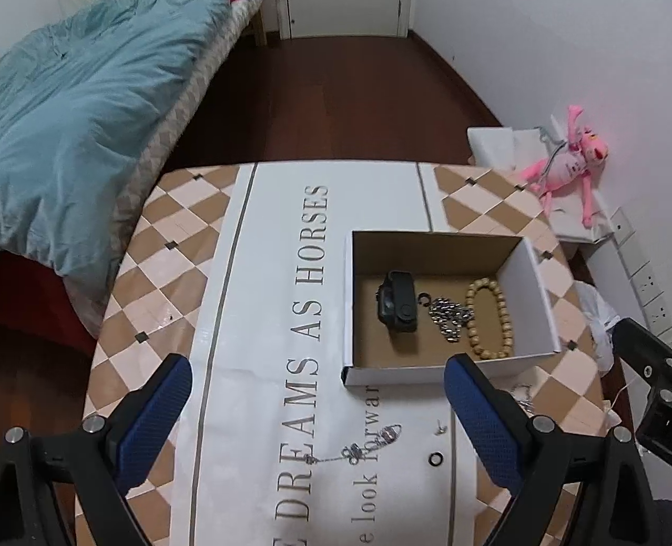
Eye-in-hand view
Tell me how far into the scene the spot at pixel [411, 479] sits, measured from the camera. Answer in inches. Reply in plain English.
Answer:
The depth is 9.0 inches.
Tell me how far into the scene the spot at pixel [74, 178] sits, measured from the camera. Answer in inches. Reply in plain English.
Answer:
The depth is 11.2 inches.
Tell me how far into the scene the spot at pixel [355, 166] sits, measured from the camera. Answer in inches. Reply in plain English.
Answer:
The depth is 16.6 inches.
